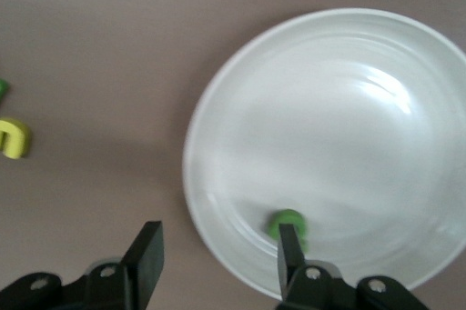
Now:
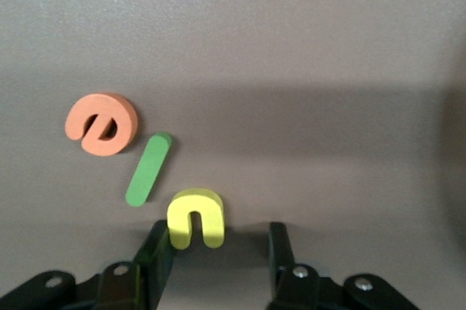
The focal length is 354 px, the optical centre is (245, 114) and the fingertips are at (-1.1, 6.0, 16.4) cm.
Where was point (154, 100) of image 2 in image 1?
[2, 57]
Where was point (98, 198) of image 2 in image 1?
out of view
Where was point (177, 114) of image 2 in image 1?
[16, 70]
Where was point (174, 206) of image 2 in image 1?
out of view
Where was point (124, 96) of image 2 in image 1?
out of view
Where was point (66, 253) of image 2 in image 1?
out of view
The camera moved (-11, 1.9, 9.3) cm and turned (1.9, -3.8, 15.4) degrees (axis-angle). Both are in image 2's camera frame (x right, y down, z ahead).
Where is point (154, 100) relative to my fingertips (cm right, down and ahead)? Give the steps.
Same point in image 1: (2, 57)
Lens distortion: small
With the camera's turn undone = (2, 57) rotated by (-1.9, 3.8, -15.4) degrees = (31, 131)
Parallax in x = 31 - 154 = -123 px
Pixels from centre = 31 - 245 = -214 px
Depth = (focal length * move right - pixels from centre * move ahead) / parallax = (354 * (-11) - (-214) * 9.3) / (-123) = (-3894 - (-1990.2)) / (-123) = -1903.8 / (-123) = 15.5 cm
Right of the camera = (x - centre x) * depth / focal length = (154 - 245) * 15.5 / 354 = -4.0 cm
Down from the camera = (y - centre y) * depth / focal length = (100 - 114) * 15.5 / 354 = -0.6 cm
From the fingertips = (right, down, depth) - fingertips = (-4.0, -0.6, 15.5) - (-1.1, 6.0, 16.4) = (-2.9, -6.6, -0.9) cm
If I closed now, would that point be between the fingertips? no
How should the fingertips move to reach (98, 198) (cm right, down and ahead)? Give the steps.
Same point in image 1: out of view, so can't triangulate
Estimated depth ≈ 15.3 cm
Right of the camera = (x - centre x) * depth / focal length = (98 - 245) * 15.3 / 354 = -6.4 cm
Down from the camera = (y - centre y) * depth / focal length = (198 - 114) * 15.3 / 354 = 3.6 cm
From the fingertips = (right, down, depth) - fingertips = (-6.4, 3.6, 15.3) - (-1.1, 6.0, 16.4) = (-5.3, -2.4, -1.1) cm
If I closed now, would that point be between the fingertips? no
